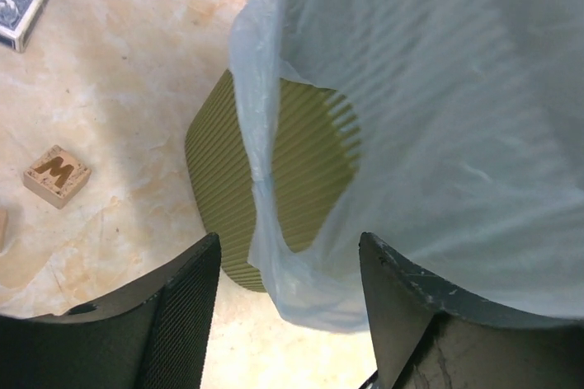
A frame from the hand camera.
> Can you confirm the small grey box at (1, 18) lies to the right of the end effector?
No.
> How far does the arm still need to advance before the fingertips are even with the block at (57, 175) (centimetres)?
Approx. 8.8 centimetres.
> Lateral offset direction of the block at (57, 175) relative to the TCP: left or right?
Left, no doubt.
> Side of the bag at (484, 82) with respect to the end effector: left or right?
For the bag at (484, 82), it's right.
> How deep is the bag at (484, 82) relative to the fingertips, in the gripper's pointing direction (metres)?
Looks like 0.028 metres.
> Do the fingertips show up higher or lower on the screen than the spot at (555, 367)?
In the frame, the fingertips appear higher than the spot at (555, 367).
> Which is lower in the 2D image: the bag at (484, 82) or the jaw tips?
In the 2D image, the jaw tips appear lower than the bag at (484, 82).
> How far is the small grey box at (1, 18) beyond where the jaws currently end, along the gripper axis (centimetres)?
Approximately 18.9 centimetres.
